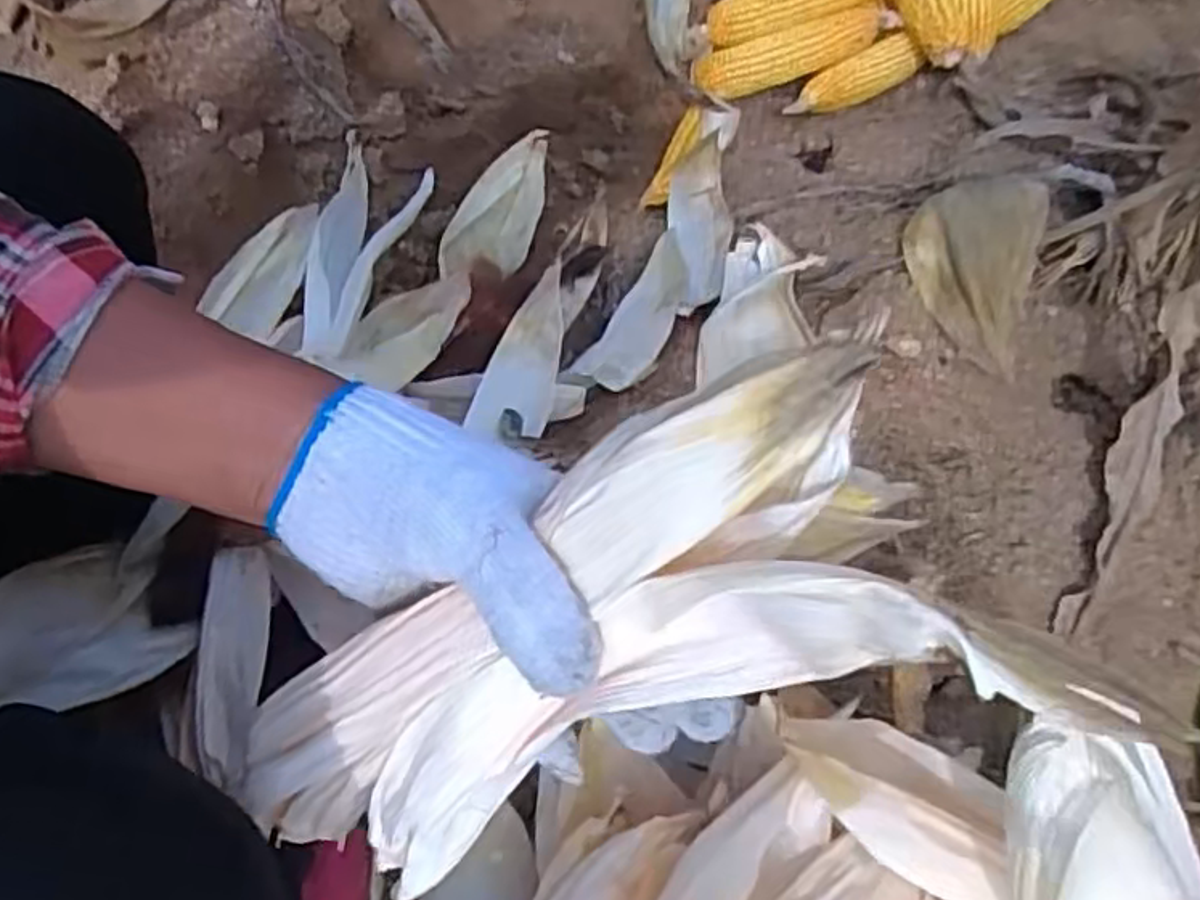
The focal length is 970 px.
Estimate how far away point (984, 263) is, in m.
0.686
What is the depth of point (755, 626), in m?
0.260
